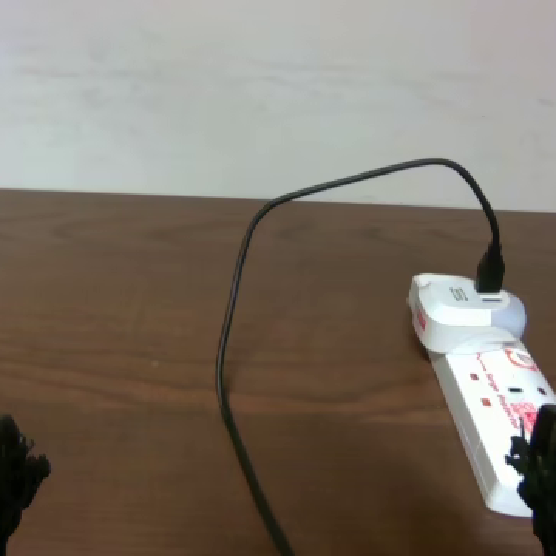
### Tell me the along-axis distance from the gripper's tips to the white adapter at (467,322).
Around 21.5 cm

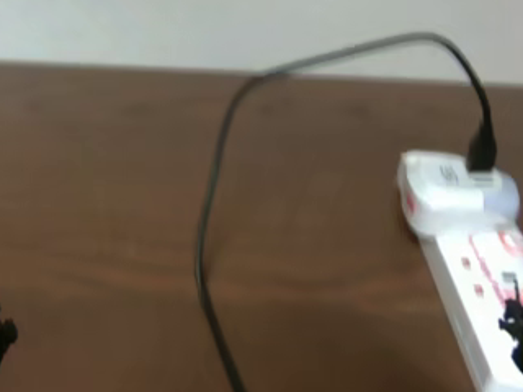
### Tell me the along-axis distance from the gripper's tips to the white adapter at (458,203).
Around 21.2 cm

